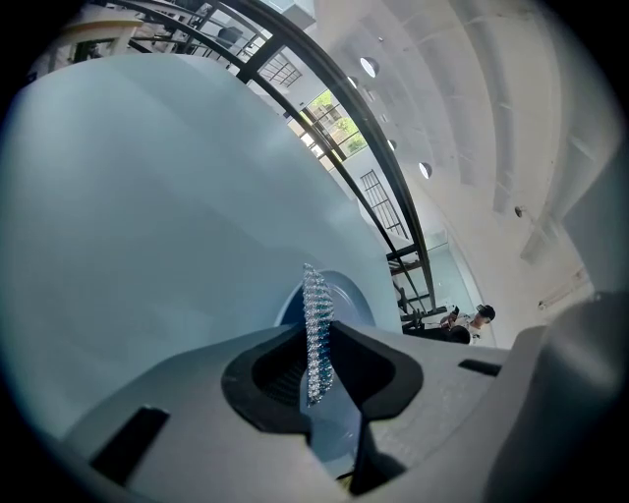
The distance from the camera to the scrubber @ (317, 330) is 9.3 centimeters.
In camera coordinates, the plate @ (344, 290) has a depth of 23.5 centimeters.
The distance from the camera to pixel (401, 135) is 458.9 centimeters.
